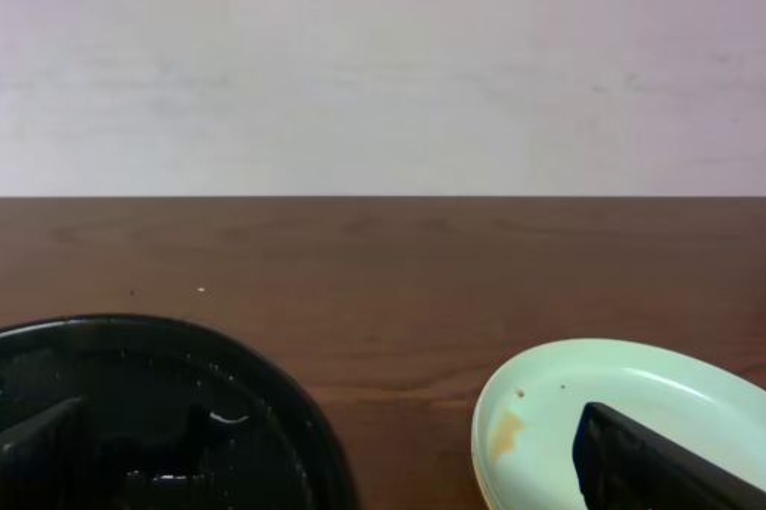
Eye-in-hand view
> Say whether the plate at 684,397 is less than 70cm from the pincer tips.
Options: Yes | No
Yes
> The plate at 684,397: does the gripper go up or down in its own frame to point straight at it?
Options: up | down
down
